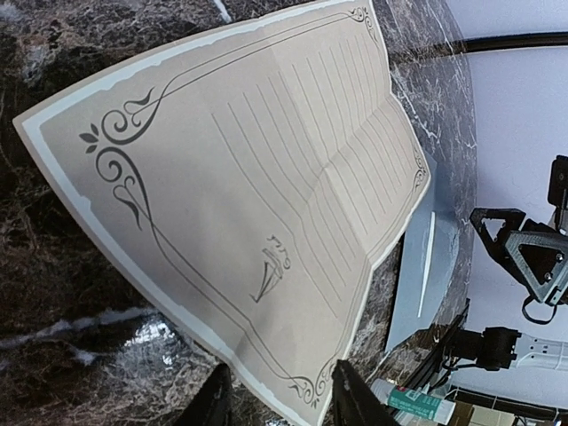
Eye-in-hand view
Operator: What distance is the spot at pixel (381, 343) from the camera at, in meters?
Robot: Estimated at 0.268m.
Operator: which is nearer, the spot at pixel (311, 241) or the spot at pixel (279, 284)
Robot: The spot at pixel (279, 284) is nearer.
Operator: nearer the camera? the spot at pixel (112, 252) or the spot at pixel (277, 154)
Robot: The spot at pixel (112, 252) is in front.
